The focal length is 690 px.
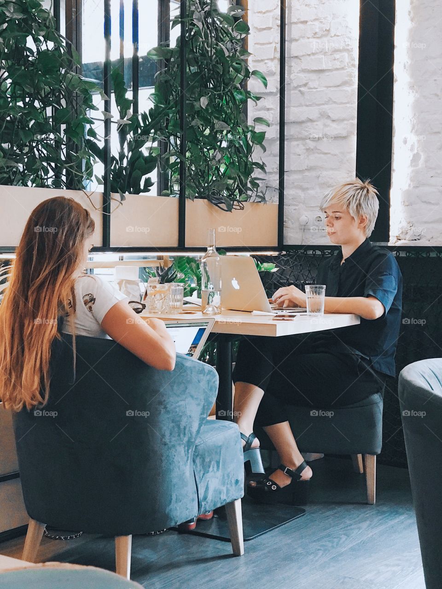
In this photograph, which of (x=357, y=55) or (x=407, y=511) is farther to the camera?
(x=357, y=55)

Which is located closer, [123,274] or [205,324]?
[205,324]

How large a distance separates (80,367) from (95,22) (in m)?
2.48

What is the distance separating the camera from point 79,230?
6.58 feet

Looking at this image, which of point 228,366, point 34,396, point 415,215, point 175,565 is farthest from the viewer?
point 415,215

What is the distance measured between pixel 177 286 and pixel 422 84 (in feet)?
5.62

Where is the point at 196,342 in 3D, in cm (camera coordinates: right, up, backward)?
(-9, -17, -247)

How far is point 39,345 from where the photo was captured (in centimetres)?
192

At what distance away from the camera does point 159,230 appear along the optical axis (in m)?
3.34

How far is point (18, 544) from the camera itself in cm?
251

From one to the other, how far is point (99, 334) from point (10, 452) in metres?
0.81

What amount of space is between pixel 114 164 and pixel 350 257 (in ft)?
3.81

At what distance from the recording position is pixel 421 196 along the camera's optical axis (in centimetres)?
358

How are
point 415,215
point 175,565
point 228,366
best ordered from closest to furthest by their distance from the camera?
point 175,565, point 228,366, point 415,215

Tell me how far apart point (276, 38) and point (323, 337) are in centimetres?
195

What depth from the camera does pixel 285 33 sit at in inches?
159

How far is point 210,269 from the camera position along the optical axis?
9.83 feet

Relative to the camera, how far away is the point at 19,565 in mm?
481

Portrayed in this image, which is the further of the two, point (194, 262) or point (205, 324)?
point (194, 262)

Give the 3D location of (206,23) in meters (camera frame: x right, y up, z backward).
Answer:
(-0.07, 1.40, -3.58)

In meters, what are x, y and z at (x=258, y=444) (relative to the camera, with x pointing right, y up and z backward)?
(0.16, -0.65, -3.00)

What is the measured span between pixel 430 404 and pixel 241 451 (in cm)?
148

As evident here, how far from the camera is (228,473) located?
2.28 meters
